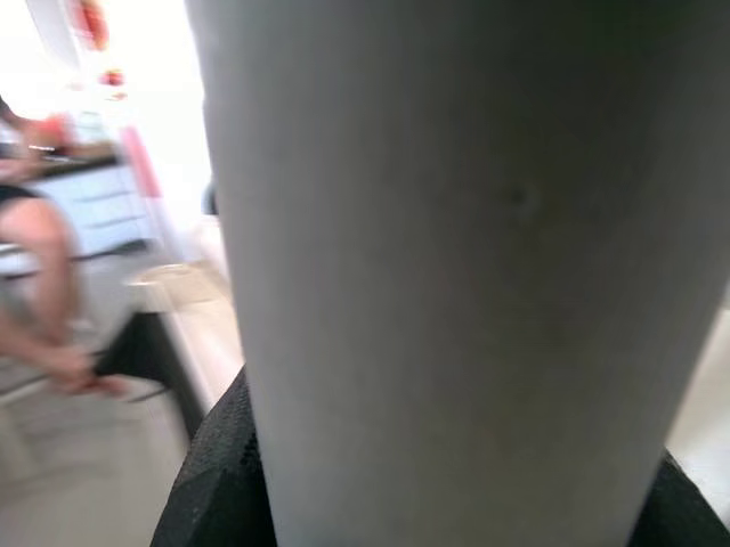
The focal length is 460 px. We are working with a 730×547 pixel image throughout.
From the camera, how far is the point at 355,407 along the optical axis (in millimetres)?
52

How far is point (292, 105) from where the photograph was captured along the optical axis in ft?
0.14

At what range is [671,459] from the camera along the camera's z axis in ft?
0.22

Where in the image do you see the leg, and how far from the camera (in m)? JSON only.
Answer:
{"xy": [456, 263], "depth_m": 0.043}

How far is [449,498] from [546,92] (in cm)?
4.5

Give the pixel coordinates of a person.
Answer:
[55, 279]

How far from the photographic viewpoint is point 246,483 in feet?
0.20

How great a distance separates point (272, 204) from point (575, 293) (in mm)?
31

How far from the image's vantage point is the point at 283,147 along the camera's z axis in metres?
0.04

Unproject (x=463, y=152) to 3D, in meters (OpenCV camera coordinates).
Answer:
(0.009, -0.010, 0.039)

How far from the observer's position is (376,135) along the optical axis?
41 millimetres

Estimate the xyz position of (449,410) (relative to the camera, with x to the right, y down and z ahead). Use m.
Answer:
(0.009, 0.015, 0.049)

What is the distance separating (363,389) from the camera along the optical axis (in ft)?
0.17

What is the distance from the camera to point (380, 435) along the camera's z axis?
0.172ft

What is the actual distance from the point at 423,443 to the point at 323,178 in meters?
0.03
